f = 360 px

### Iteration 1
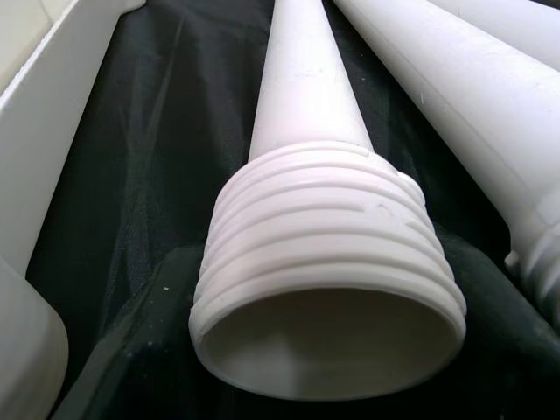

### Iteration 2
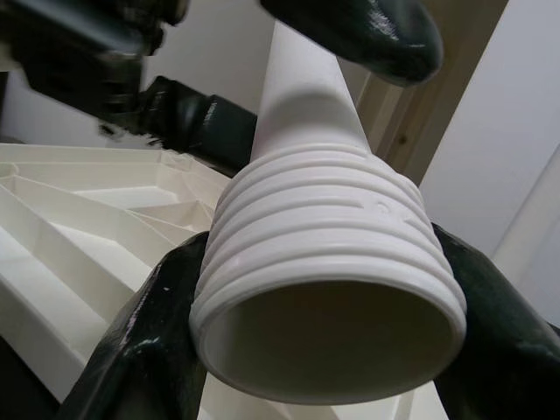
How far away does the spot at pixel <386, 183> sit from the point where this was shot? 66 mm
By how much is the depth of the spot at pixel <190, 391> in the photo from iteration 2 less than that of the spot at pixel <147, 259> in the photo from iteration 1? 53 mm
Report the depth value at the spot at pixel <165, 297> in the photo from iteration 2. 63 mm
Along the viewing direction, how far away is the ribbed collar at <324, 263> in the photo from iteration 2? 52 mm
